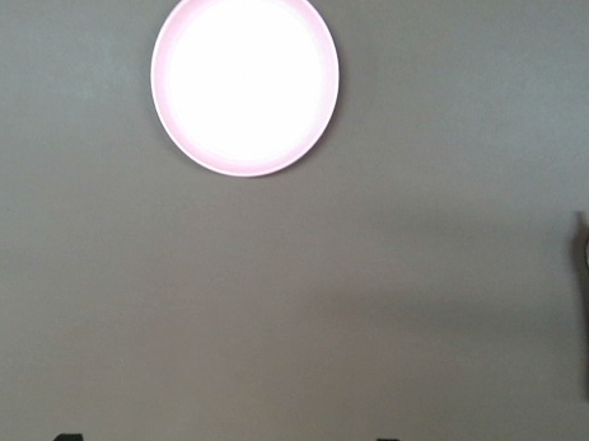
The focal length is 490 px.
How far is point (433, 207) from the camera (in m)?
0.568
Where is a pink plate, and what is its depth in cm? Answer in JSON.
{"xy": [244, 79], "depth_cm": 53.1}
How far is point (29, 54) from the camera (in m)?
0.543
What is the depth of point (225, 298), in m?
0.613
